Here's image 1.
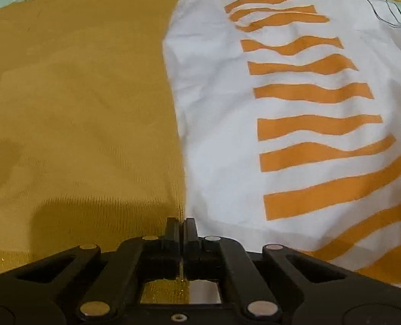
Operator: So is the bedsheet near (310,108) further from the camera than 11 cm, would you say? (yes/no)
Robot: Yes
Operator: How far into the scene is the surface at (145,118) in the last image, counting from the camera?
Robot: Around 17.7 cm
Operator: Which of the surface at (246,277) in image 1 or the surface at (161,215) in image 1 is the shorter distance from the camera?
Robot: The surface at (246,277) in image 1
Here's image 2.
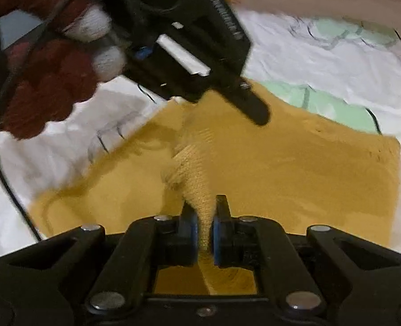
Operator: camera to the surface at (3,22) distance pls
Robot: Around 13.3 cm
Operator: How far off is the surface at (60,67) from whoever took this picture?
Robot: Around 15.7 cm
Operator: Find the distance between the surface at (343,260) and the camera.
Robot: Around 7.1 cm
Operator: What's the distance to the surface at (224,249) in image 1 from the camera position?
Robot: Around 9.0 cm
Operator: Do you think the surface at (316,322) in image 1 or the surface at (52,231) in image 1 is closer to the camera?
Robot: The surface at (316,322) in image 1
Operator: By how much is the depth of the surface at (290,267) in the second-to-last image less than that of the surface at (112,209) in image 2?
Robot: 16.7 cm
